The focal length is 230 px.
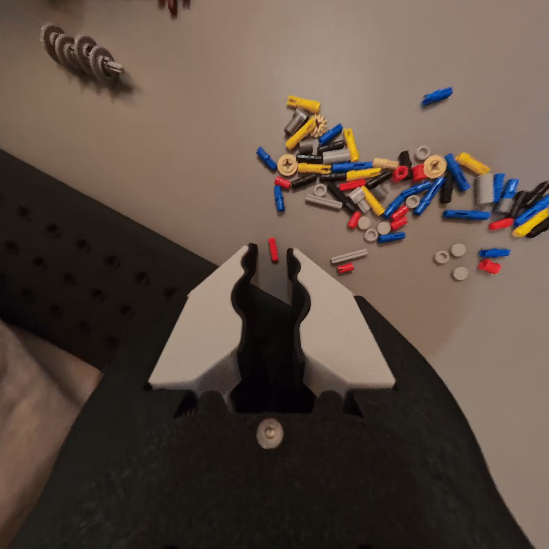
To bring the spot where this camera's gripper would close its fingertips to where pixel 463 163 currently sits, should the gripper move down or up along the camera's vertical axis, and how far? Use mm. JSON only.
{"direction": "up", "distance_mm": 50}

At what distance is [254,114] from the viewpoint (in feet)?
0.486

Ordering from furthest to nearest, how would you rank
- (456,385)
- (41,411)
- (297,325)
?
(456,385) > (41,411) > (297,325)

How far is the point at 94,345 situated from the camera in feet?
0.495

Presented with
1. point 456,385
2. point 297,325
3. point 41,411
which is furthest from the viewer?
point 456,385

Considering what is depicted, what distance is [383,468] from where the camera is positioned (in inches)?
1.75

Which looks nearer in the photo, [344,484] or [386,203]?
[344,484]

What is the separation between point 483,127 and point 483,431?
19.5 cm

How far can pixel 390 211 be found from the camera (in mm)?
141

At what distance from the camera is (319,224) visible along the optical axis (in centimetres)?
15.2

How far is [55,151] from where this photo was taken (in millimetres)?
162

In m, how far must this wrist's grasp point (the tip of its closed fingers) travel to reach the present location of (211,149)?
0.080

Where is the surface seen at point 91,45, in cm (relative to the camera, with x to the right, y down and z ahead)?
(-11.1, -13.9, 14.0)

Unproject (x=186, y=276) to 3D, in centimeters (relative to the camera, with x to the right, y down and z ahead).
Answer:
(-5.5, 0.1, 14.5)

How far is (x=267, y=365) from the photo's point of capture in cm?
14.5

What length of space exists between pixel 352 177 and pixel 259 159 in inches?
2.38

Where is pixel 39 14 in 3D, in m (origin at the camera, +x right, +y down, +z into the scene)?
(-0.156, -0.173, 0.153)

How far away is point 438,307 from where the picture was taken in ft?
0.491

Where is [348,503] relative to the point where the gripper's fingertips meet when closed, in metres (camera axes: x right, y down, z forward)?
(0.014, 0.055, -0.112)

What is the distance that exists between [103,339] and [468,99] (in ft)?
0.883

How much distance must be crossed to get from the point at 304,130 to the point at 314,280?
0.315 feet

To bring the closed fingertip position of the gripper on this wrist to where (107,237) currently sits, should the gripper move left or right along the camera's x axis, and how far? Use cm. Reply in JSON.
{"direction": "left", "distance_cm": 10.4}

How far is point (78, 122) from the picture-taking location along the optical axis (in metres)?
0.158

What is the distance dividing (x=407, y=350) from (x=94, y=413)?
88mm

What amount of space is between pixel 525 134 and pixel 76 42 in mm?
268

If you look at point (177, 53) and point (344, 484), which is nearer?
point (344, 484)

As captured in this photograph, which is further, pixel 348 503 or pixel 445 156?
pixel 445 156
